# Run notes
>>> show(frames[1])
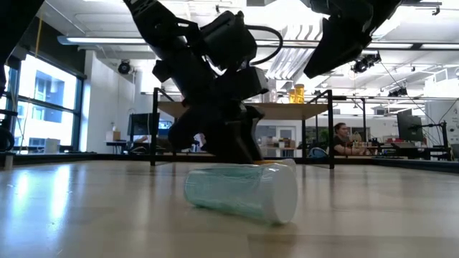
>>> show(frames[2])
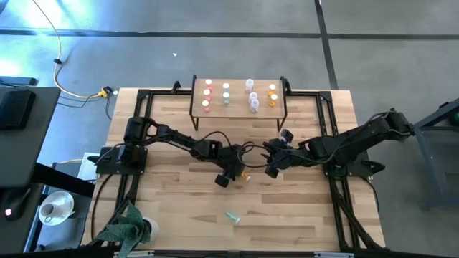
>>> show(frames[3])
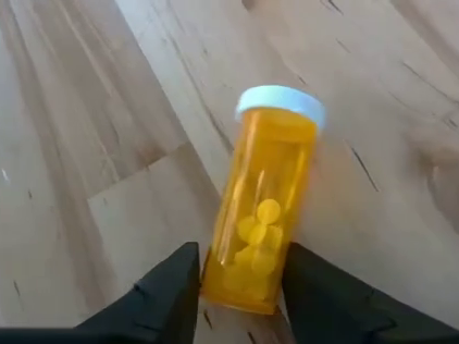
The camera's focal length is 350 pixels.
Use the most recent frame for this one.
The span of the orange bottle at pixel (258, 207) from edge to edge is 0.02 meters.
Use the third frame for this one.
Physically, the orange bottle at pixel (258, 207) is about 0.06 meters in length.
